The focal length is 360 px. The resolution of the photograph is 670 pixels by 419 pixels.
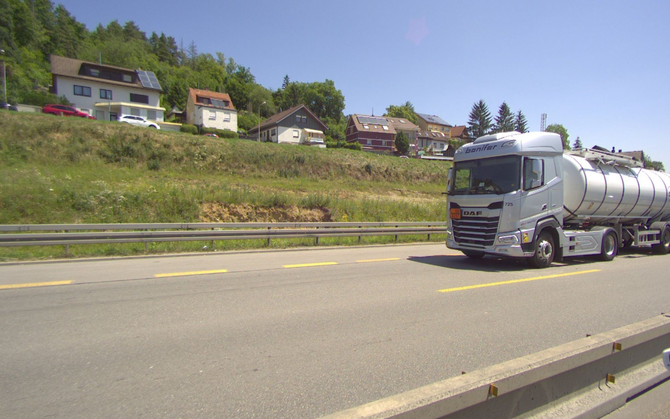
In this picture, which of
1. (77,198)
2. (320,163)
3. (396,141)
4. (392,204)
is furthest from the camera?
(396,141)

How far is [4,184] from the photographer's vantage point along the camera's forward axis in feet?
45.0

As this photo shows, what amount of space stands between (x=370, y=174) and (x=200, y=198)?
3405cm

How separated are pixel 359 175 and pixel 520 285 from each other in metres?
41.2

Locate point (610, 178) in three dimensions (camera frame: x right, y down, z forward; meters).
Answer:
(9.22, -0.99, 12.05)

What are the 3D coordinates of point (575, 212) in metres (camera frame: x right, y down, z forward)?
(7.93, 0.09, 11.85)

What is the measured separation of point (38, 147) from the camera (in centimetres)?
2728

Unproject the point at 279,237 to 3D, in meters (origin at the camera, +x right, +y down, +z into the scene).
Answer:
(-2.39, 1.15, 15.47)

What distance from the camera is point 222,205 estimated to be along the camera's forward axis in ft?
58.9

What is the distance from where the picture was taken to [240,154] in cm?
3851

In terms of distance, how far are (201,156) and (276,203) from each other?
20054mm

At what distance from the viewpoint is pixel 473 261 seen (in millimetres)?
10129

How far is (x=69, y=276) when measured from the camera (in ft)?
23.5

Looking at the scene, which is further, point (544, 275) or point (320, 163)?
point (320, 163)

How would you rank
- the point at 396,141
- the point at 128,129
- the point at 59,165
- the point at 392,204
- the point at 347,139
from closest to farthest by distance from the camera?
the point at 392,204 < the point at 59,165 < the point at 128,129 < the point at 396,141 < the point at 347,139

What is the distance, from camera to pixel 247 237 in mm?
14968

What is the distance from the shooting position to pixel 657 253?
1302cm

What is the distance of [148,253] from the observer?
10349 millimetres

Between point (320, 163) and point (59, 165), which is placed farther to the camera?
point (320, 163)

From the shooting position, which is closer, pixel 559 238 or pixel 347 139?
pixel 559 238

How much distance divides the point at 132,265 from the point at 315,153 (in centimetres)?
3829

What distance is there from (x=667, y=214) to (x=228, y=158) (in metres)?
33.7

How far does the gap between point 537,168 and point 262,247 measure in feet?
28.7
